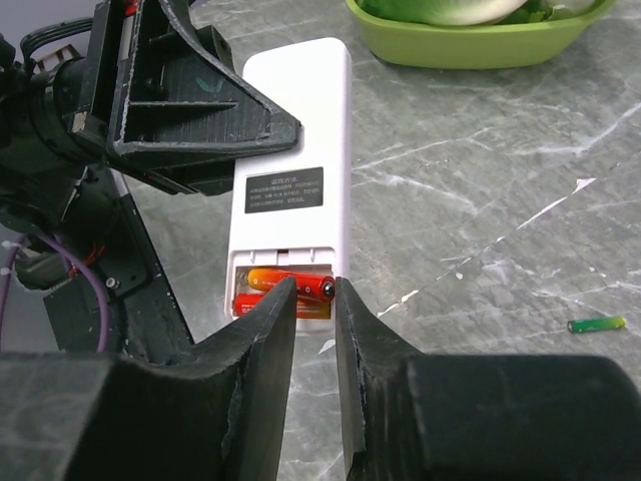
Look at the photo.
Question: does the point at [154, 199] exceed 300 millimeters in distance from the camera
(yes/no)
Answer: Yes.

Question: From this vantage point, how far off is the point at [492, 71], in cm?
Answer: 45.8 centimeters.

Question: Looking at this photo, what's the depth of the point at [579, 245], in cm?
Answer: 37.5 centimeters.

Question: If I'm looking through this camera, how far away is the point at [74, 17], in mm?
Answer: 527 millimeters.

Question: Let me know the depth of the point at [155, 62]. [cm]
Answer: 19.4 centimeters.

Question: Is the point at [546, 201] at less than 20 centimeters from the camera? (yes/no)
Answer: No.

